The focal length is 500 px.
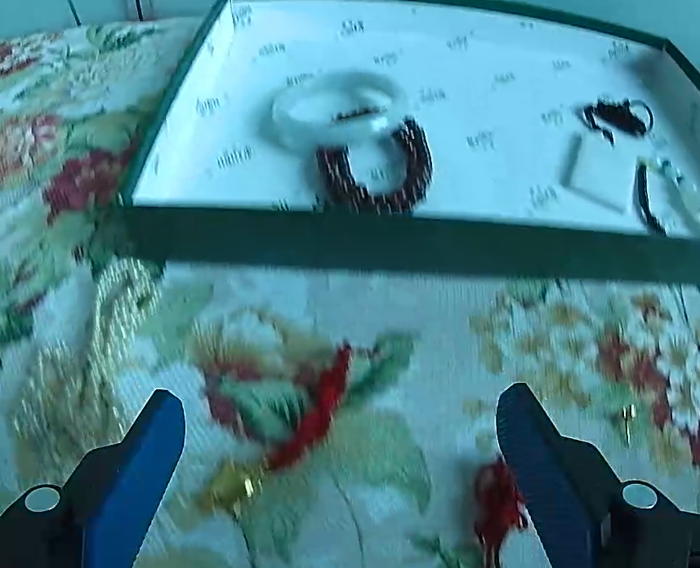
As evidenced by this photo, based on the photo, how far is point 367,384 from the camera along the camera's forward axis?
0.560 feet

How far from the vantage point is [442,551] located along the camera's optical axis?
0.138m

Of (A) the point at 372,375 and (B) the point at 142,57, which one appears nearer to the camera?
(A) the point at 372,375

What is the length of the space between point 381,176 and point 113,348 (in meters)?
0.138

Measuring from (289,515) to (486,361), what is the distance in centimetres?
8.8

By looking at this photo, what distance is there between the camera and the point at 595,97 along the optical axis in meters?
0.287

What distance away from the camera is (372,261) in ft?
0.624

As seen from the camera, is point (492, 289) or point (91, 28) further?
point (91, 28)

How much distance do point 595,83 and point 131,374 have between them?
0.328m

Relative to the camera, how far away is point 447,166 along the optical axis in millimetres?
235

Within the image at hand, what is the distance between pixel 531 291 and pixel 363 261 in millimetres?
71

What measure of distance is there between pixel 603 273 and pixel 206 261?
0.540 ft

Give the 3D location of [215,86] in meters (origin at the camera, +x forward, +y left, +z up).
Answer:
(0.267, 0.078, 0.114)

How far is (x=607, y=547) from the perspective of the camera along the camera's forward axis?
0.065 meters

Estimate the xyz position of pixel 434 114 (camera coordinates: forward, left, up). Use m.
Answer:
(0.260, -0.047, 0.092)

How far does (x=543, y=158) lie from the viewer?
0.244m

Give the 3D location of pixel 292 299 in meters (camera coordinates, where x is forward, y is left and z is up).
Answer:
(0.189, 0.022, -0.006)

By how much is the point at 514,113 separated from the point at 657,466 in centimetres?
20.3

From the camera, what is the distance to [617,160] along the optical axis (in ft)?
0.802

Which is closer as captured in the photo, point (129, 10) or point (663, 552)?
point (663, 552)

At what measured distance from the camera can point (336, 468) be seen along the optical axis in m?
0.153

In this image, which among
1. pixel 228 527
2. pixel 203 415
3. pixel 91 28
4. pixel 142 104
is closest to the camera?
pixel 228 527

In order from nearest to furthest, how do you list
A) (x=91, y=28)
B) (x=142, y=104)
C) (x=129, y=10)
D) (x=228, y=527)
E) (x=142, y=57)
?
(x=228, y=527) → (x=142, y=104) → (x=142, y=57) → (x=91, y=28) → (x=129, y=10)
